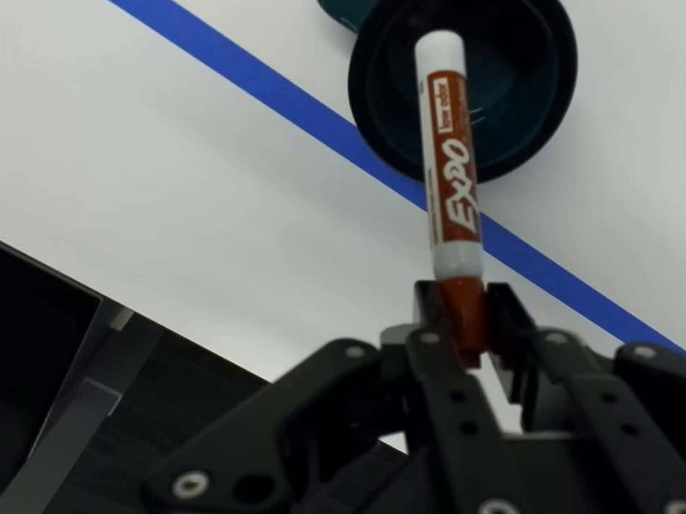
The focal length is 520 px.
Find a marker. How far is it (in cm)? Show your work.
Position in the image: (453, 157)
Edge pixels: (427, 201), (475, 197)
Span in the image = √((475 − 427)² + (201 − 197)²) = 48 px
Physical span ≈ 1.6 cm
Distance = focal length × physical span ÷ span in the image = 520 × 1.6 ÷ 48 = 17.3 cm
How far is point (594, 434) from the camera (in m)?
0.088
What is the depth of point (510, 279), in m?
0.400
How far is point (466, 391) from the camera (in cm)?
9.9
